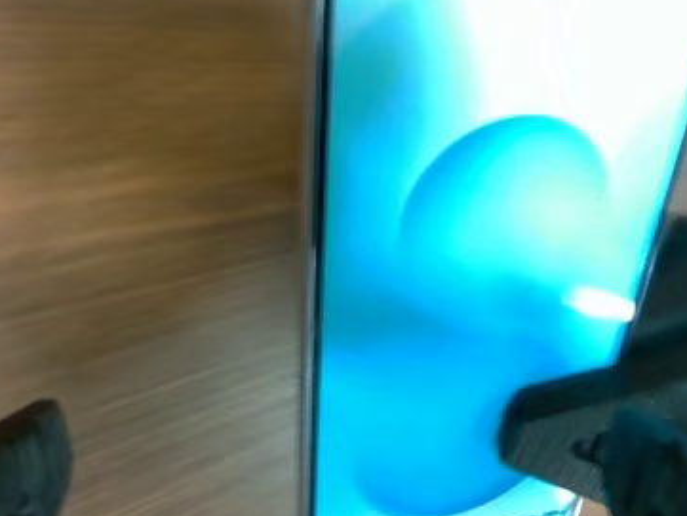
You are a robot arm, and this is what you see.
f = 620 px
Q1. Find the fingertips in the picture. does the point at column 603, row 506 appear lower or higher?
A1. Lower

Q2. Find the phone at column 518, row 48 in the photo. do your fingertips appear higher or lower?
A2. Lower

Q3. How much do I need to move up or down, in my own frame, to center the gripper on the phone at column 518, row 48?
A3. Up by 5.4 cm

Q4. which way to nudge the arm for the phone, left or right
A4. Right

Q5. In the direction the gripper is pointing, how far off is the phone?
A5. Roughly 2.1 cm

